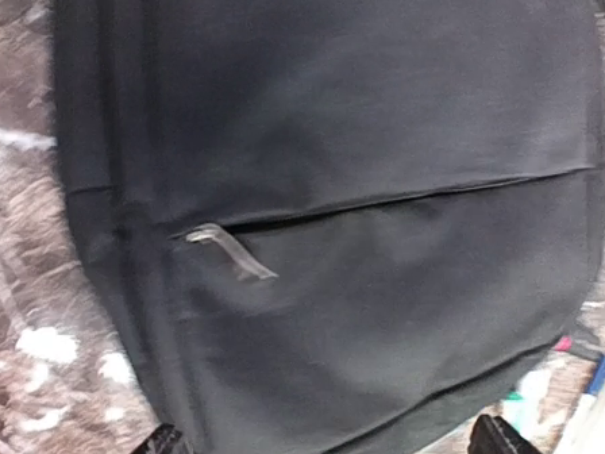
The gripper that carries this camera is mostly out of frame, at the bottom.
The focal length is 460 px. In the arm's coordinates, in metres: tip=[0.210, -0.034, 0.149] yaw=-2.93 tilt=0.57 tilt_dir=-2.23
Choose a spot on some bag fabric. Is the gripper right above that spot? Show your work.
Bag fabric: at (328, 85)
Where the gripper would land: (231, 332)
Error right in the image ~ 0.041 m
Error up in the image ~ 0.095 m
Image right, in the arm's axes = (cos(yaw), sin(yaw)) = (cos(-2.93), sin(-2.93)) = (-0.978, -0.210)
Image up, in the arm's axes = (-sin(yaw), cos(yaw)) = (0.210, -0.978)
Move = error right * image right + error up * image up = 0.041 * (-0.978, -0.210) + 0.095 * (0.210, -0.978) = (-0.020, -0.102) m
New position = tip + move = (0.210, -0.034) + (-0.020, -0.102) = (0.190, -0.136) m
Length of the move = sqrt((-0.020)**2 + (-0.102)**2) = 0.104 m
Lined up (within 0.02 m)? 0.104 >= 0.02, so no
